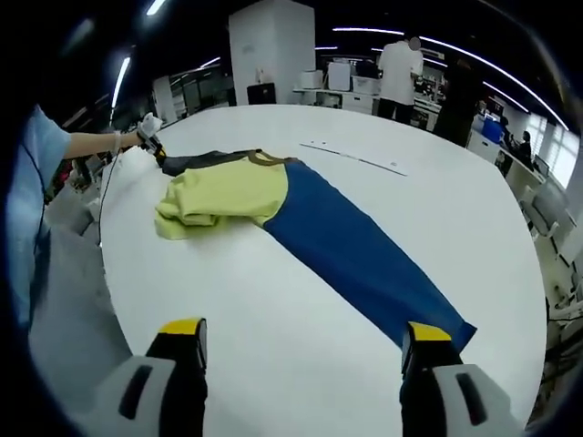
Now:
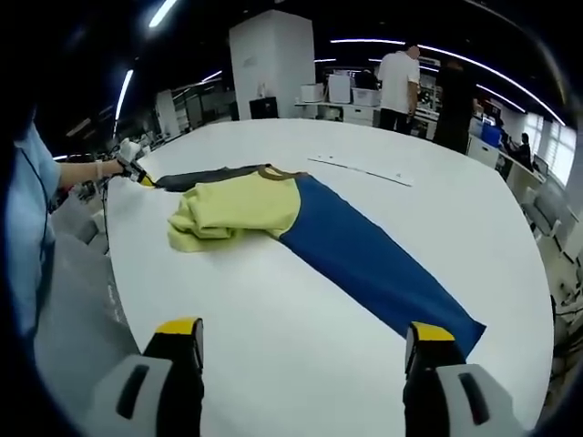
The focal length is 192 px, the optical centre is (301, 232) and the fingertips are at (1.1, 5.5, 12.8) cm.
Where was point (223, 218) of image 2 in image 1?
[207, 205]
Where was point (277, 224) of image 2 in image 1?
[262, 211]
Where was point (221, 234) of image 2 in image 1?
[205, 221]
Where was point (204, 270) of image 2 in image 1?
[188, 259]
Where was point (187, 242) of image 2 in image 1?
[172, 229]
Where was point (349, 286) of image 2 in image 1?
[334, 279]
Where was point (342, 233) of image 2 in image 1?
[329, 222]
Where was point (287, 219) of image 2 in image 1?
[272, 206]
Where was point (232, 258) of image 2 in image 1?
[216, 246]
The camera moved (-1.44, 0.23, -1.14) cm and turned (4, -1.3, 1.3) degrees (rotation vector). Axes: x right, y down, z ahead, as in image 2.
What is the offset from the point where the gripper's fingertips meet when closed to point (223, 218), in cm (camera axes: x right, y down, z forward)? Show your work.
Match in image 1: (207, 205)
Lens distortion: too large to triangulate
Depth ~ 26.0 cm
Right of the camera ~ -11.2 cm
Down from the camera ~ -1.9 cm
Offset = (right, down, depth) - fingertips = (-11.2, -1.9, 26.0) - (1.1, 5.5, 12.8) = (-12.3, -7.4, 13.2) cm
Would the fingertips close on that exact spot? no
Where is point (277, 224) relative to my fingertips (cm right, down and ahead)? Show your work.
Match in image 1: (262, 211)
Lens distortion: small
With the camera's turn undone = (262, 211) rotated by (-4, 1.3, -1.3) degrees = (266, 225)
Parallax in x = 266 - 277 = -11 px
Pixels from centre = 266 - 301 = -35 px
Depth = (focal length * move right - pixels from centre * move ahead) / parallax = (192 * (-1.44) - (-35) * (-1.14)) / (-11) = (-276.48 - 39.9) / (-11) = -316.38 / (-11) = 28.8 cm
Right of the camera = (x - centre x) * depth / focal length = (277 - 301) * 28.8 / 192 = -3.6 cm
Down from the camera = (y - centre y) * depth / focal length = (224 - 232) * 28.8 / 192 = -1.2 cm
Offset = (right, down, depth) - fingertips = (-3.6, -1.2, 28.8) - (1.1, 5.5, 12.8) = (-4.7, -6.7, 16.0) cm
Would the fingertips close on that exact spot? no
